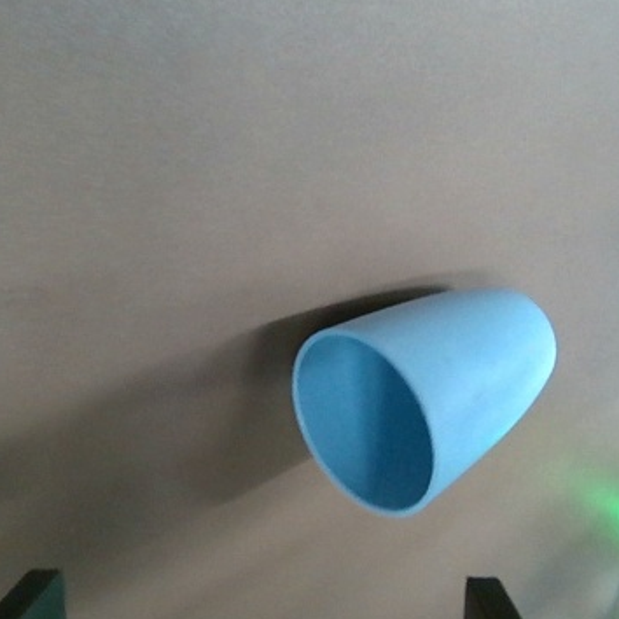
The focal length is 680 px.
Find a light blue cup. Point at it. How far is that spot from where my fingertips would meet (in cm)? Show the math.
Where the fingertips would meet: pixel (265, 613), depth ≈ 16.4 cm
Light blue cup: pixel (362, 403), depth ≈ 29.9 cm
Forward = object depth − fingertip depth = 29.9 − 16.4 = 13.5 cm
Right of the fingertips ≈ 3.4 cm
Down from the fingertips ≈ -4.2 cm
Straight-line distance = √(forward² + right² + down²) = √(13.5² + 3.4² + (-4.2)²) = 14.5 cm
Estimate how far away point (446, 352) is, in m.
0.249
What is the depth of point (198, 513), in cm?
28.3
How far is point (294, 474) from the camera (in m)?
0.312
